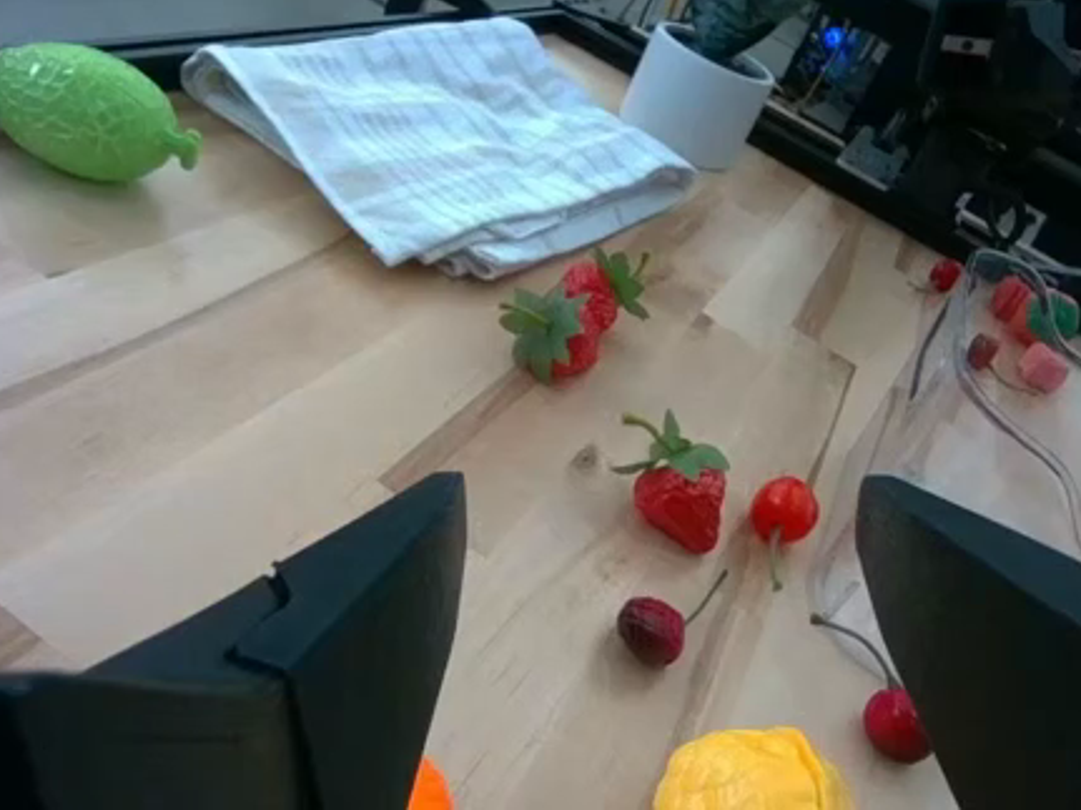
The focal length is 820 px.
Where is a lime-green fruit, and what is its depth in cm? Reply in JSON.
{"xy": [79, 109], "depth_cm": 28.9}
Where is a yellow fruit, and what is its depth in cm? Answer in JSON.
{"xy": [743, 771], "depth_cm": 19.1}
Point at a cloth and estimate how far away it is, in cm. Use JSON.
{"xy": [470, 159], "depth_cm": 42.1}
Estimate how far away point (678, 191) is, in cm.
51.9
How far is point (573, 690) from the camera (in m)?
0.218
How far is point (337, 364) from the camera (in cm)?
27.9
